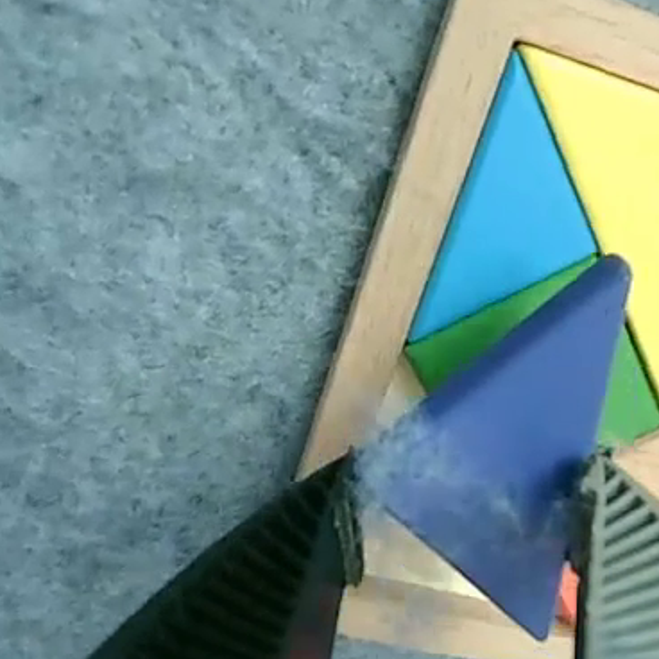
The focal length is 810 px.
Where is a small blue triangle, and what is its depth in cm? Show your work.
Pixel: (518, 224)
Edge pixels: (458, 196), (595, 245)
Span in the image = √((595 - 458)² + (245 - 196)²) = 145 px
True span ≈ 2.4 cm
Depth = focal length × true span / span in the image = 810 × 2.4 / 145 = 13.4 cm
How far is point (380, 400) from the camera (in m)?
0.141
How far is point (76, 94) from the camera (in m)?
0.127
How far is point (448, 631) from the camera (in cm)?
16.0
